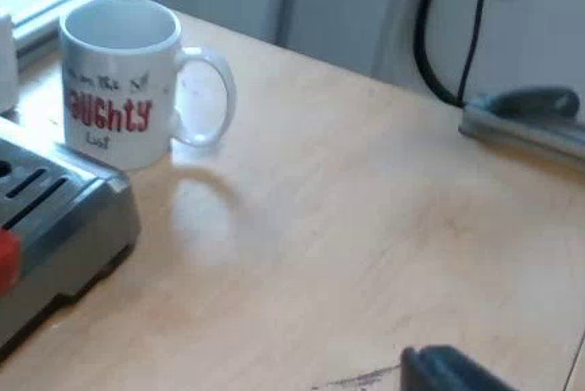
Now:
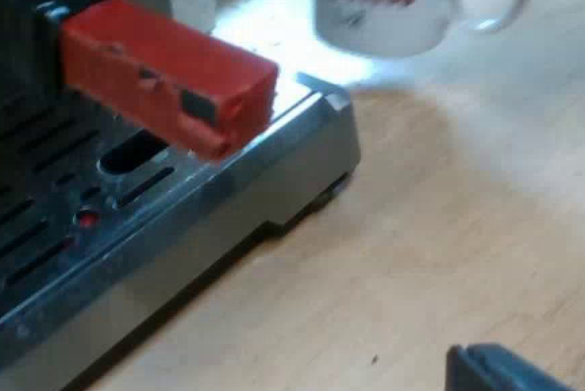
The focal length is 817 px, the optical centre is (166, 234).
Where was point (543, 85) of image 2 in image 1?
[291, 155]
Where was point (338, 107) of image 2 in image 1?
[119, 189]
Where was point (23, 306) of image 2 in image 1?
out of view
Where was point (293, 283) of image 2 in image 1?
[84, 346]
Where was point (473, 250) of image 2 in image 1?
[230, 306]
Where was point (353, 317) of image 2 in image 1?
[133, 372]
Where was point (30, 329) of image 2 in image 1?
out of view
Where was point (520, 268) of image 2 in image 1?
[266, 319]
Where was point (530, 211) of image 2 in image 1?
[276, 269]
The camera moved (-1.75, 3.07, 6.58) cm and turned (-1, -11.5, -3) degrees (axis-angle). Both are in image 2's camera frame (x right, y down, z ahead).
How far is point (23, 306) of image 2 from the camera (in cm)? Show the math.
In image 1: out of view, so can't triangulate
Depth by eye ≈ 30.8 cm
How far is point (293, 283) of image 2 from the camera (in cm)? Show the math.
In image 1: (84, 346)
Lens distortion: small
With the camera's turn undone = (84, 346) rotated by (1, 11.5, 3) degrees = (243, 331)
Disparity in x = 243 - 293 = -50 px
Pixels from centre = 243 - 166 = 77 px
Depth = (focal length · move right - pixels from centre · move ahead) / disparity = (817 · (-1.75) - 77 · 6.58) / (-50) = (-1429.75 - 506.66) / (-50) = -1936.41 / (-50) = 38.7 cm
